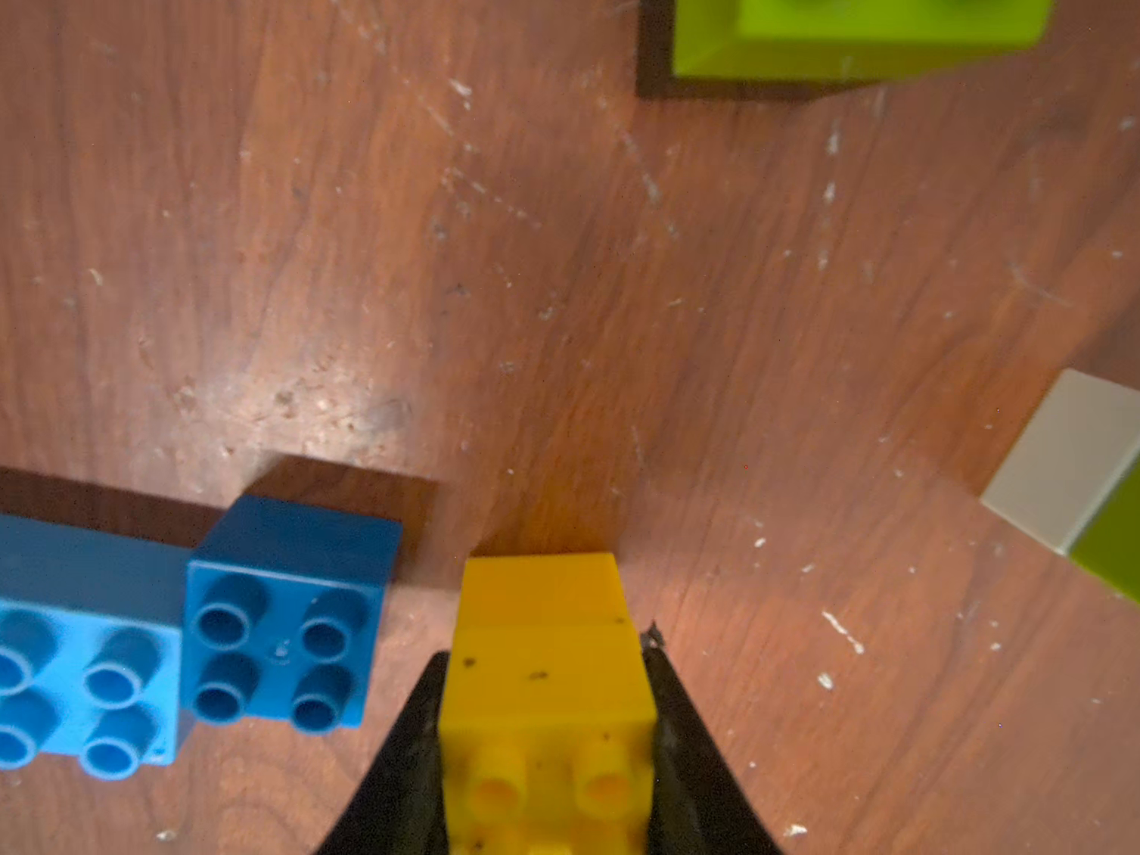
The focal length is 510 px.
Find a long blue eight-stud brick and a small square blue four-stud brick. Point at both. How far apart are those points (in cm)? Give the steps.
Long blue eight-stud brick: at (31, 635), depth ≈ 8.1 cm
Small square blue four-stud brick: at (288, 573), depth ≈ 8.5 cm
Offset in the image plane ≈ 4.0 cm
Depth offset = 8.5 - 8.1 = 0.4 cm
Distance = √(offset in the image plane² + depth offset²) = √(4.0² + 0.4²) = 4.0 cm
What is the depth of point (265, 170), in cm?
8.1
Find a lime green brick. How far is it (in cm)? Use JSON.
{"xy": [843, 11], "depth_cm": 4.7}
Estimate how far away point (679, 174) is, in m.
0.087
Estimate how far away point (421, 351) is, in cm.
9.3
